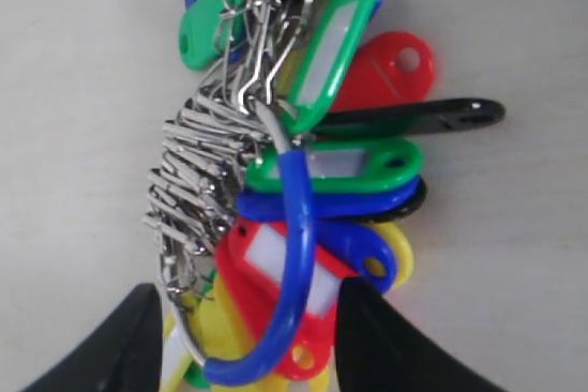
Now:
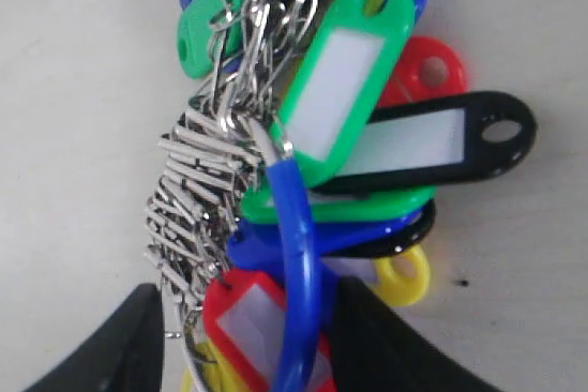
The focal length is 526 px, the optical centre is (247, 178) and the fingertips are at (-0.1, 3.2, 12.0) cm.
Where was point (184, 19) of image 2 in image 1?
[188, 18]
